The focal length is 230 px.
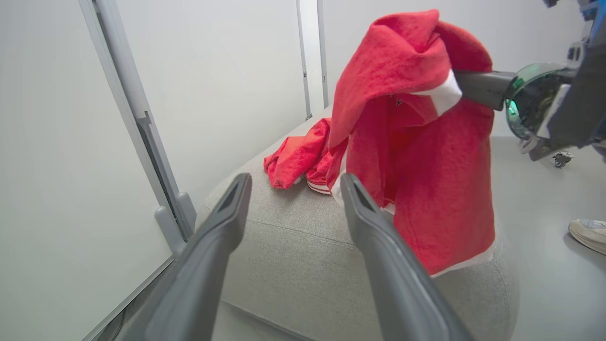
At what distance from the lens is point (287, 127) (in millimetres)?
1334

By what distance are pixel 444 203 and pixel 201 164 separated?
0.759 meters

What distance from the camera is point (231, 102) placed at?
2.953 feet

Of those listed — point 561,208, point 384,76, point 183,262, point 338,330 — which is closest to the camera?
point 183,262

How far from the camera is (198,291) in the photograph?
0.198 feet

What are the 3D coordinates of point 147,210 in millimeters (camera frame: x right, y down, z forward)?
(-429, 129, 628)

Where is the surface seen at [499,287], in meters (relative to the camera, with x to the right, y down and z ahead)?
(0.235, 0.149, 0.267)

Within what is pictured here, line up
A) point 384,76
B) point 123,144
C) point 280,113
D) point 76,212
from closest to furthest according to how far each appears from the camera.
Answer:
point 384,76
point 76,212
point 123,144
point 280,113

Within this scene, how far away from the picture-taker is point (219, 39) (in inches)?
31.96

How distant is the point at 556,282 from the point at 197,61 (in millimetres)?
1144

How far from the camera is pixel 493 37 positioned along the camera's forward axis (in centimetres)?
87.9

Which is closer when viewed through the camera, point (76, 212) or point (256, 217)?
point (256, 217)

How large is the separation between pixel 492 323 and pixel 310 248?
241 mm

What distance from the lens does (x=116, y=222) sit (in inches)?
21.87

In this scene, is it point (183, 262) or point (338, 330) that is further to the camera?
point (338, 330)

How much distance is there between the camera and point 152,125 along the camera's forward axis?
0.624m

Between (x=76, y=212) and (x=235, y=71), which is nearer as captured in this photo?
(x=76, y=212)

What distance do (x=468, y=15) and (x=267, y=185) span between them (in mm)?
1048

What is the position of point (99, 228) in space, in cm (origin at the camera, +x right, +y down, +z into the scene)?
(-47.4, 15.2, 52.2)

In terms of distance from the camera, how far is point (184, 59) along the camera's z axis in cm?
69.5

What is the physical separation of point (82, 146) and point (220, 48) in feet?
1.759

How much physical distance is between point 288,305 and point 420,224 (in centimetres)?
29.8

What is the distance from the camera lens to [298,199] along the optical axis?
0.406 meters
